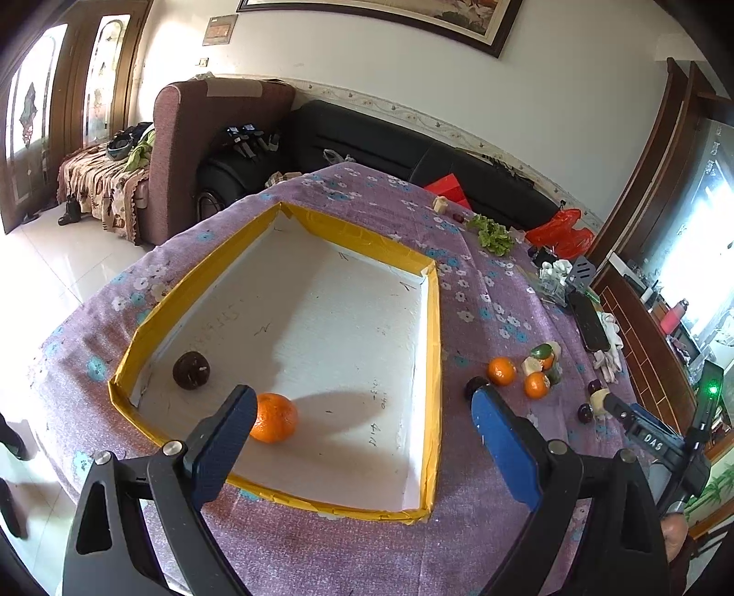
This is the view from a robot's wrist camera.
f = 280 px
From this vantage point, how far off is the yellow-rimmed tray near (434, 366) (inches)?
I'd estimate 9.4 in.

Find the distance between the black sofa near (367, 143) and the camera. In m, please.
Maybe 1.401 m.

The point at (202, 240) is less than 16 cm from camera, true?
No

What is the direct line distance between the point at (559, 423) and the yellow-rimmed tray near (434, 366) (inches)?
Just about 8.6 in.

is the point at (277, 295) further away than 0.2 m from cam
Yes

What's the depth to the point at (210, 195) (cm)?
It's roughly 115.8 cm from the lens.

